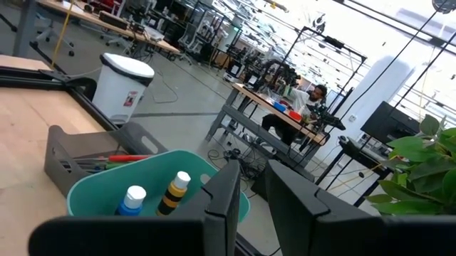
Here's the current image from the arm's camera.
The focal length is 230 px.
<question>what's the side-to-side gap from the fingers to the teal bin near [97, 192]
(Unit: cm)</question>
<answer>left: 19.1</answer>
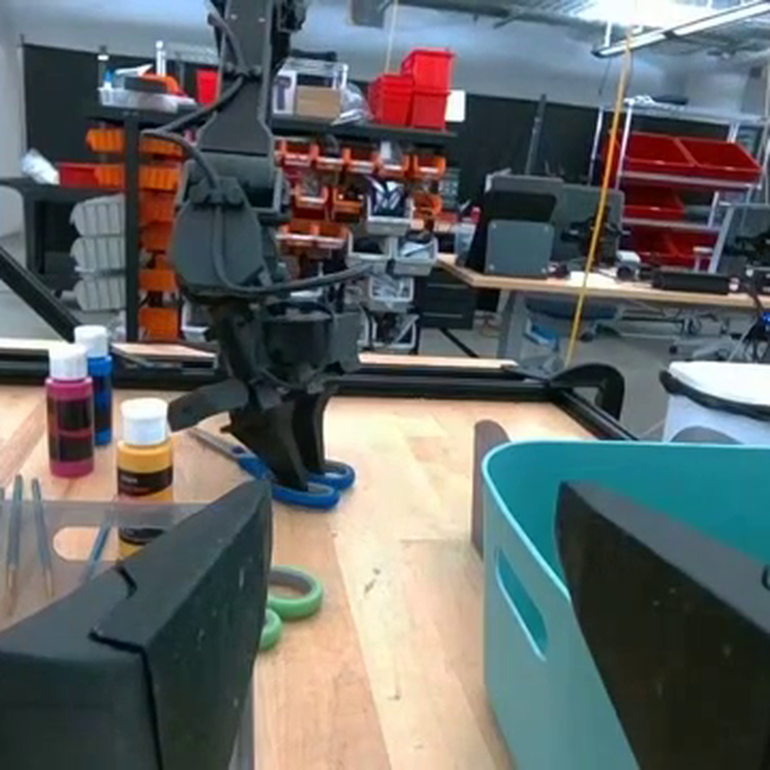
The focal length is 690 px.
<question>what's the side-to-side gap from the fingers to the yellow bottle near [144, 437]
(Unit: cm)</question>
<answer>left: 13.7</answer>
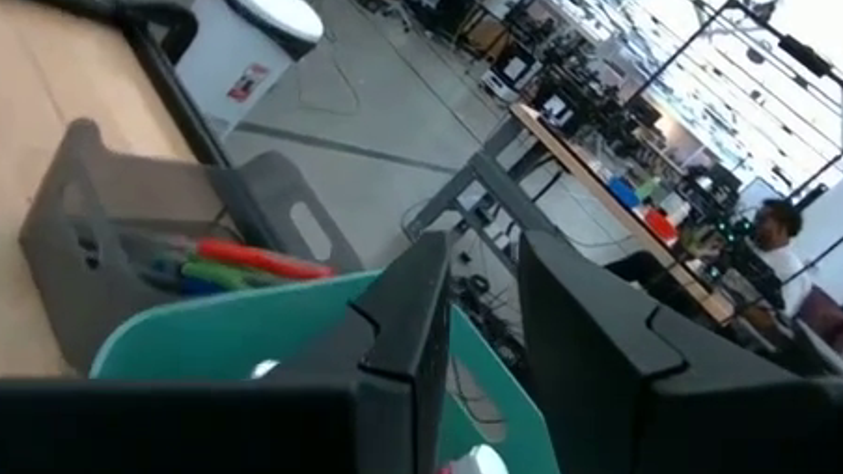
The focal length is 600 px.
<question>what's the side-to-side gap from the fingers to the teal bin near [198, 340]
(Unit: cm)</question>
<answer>left: 11.1</answer>
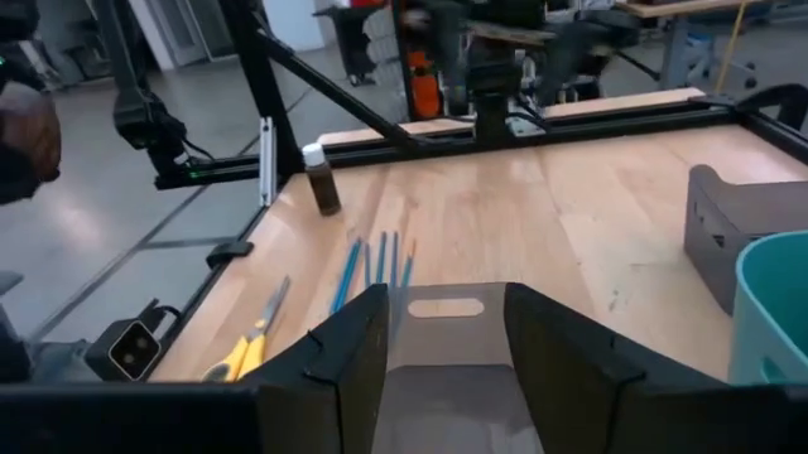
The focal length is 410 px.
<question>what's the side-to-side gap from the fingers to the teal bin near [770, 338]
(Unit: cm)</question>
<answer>right: 15.5</answer>
